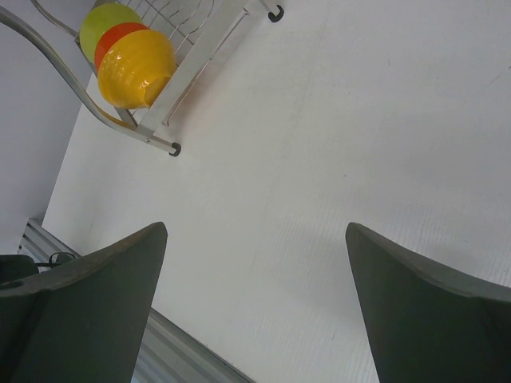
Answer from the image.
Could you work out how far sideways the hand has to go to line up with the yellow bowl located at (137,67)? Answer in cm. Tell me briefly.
Just about 15.5 cm left.

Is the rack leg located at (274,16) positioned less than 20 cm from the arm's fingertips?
no

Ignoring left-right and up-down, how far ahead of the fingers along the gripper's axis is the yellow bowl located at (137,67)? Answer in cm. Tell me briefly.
30.7 cm or so.

